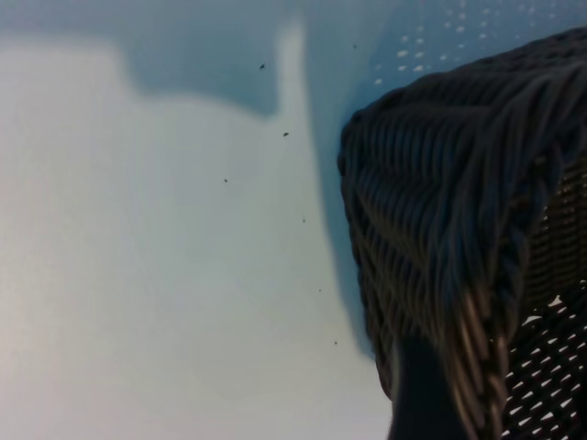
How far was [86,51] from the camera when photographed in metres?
0.11

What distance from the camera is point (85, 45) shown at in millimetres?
106

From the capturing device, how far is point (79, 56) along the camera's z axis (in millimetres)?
106

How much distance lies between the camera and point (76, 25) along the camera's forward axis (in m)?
0.10

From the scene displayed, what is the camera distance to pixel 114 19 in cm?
10.6
